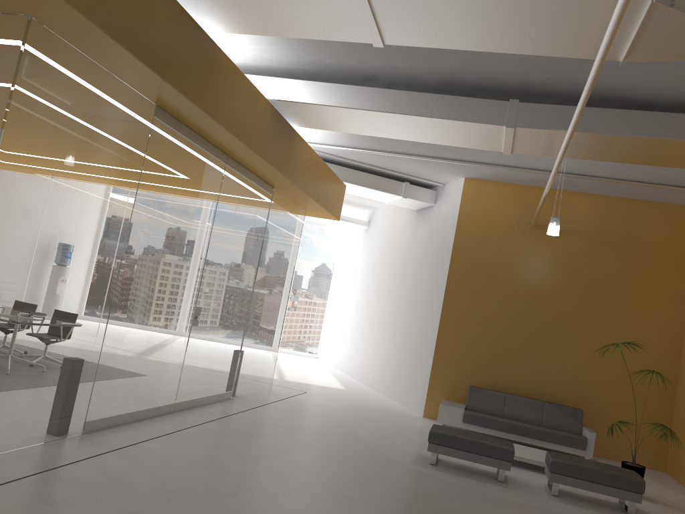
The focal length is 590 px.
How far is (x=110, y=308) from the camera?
227 inches

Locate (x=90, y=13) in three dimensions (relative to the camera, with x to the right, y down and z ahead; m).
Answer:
(-1.78, -1.72, 4.19)

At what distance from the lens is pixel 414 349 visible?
462 inches

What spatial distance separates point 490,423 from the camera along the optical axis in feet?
31.0

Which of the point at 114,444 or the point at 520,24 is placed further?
the point at 114,444

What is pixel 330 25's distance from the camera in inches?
210

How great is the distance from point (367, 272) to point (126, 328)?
993 cm

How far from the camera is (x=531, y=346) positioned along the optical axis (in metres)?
10.5

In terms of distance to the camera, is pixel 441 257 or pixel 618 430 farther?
pixel 441 257

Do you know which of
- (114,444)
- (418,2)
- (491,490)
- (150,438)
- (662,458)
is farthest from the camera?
(662,458)

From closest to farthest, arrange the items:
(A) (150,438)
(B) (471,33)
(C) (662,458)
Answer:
(B) (471,33) < (A) (150,438) < (C) (662,458)

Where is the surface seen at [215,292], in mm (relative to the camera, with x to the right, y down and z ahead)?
(-1690, 468, 7910)

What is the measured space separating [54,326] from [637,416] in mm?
9118

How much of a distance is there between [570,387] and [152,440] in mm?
7289

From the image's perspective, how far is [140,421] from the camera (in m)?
6.56

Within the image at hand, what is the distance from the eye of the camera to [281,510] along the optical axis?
15.2ft

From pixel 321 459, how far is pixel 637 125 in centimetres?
496

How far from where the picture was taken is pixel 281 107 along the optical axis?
770 centimetres

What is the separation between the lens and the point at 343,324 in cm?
1667

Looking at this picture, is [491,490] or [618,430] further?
[618,430]

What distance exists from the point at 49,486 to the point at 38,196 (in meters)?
2.17

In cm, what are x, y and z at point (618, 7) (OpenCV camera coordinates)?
(170, -154, 366)

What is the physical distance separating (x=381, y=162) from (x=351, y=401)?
4.51m
